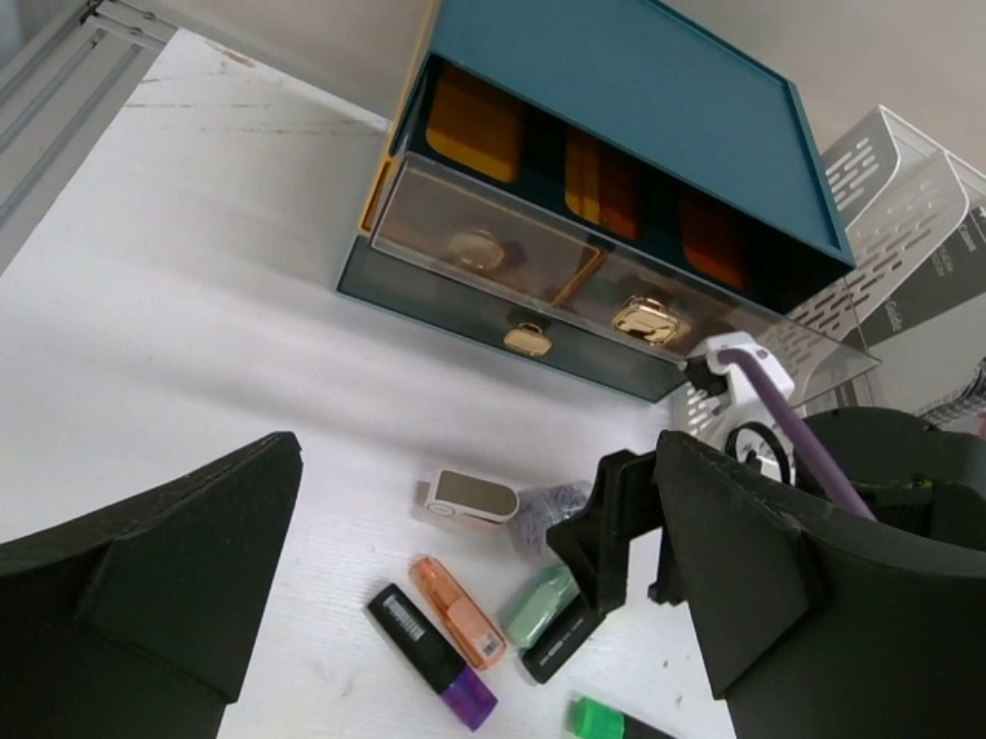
[request] Must the end effector translate rightward to align with the brass drawer knob near (529, 339)?
[reply] yes
[request] Which side would I find the purple cap near (467, 696) on relative to my fingers, left or right?
[reply] left
[request] How much reach is still needed along the approach axis to get level with the orange highlighter near (481, 642)?
[reply] roughly 3.5 centimeters
